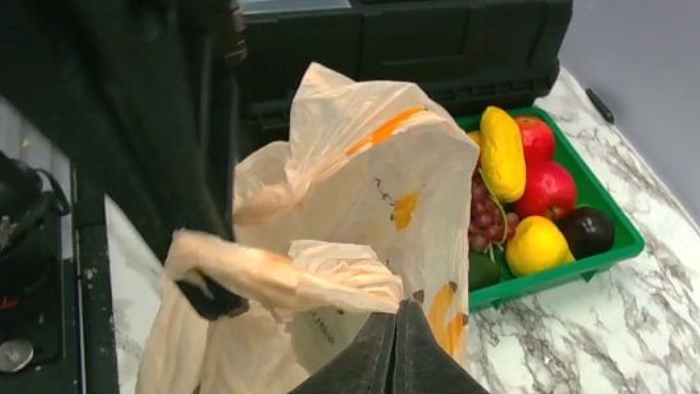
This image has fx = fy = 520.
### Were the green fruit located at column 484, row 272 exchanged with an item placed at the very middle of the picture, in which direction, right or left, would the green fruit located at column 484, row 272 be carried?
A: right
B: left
B: left

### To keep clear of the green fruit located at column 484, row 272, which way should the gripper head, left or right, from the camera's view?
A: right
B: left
B: left

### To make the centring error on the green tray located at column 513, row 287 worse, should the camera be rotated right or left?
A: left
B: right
A: left

